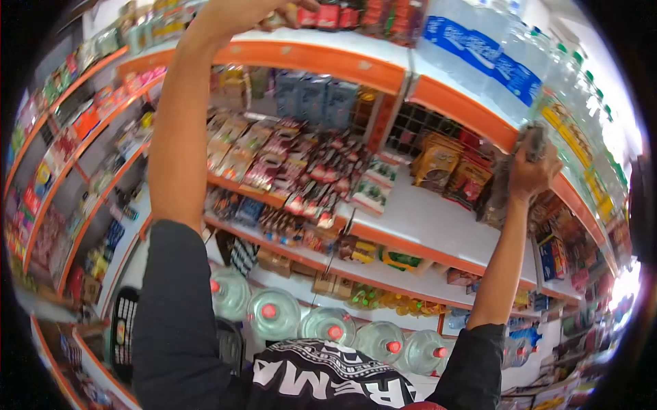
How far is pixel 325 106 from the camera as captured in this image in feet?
2.203

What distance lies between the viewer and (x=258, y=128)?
0.651m

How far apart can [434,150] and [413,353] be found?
98.5 cm

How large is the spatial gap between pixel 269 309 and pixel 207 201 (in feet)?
1.806

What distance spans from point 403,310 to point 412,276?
34.2cm

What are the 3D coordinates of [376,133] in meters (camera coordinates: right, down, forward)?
(0.168, -0.249, 0.651)

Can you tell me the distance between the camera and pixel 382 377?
216mm

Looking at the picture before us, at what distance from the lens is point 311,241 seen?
0.862m

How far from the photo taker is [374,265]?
900 mm

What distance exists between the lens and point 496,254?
0.255 metres

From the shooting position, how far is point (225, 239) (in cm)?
110.5

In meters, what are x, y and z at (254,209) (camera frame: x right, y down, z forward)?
(-0.308, 0.005, 0.862)

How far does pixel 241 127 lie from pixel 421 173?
24.31 inches

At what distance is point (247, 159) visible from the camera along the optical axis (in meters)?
0.578

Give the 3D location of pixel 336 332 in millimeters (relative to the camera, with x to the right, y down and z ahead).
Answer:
(43, 516, 762)

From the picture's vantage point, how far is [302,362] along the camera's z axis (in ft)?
0.704
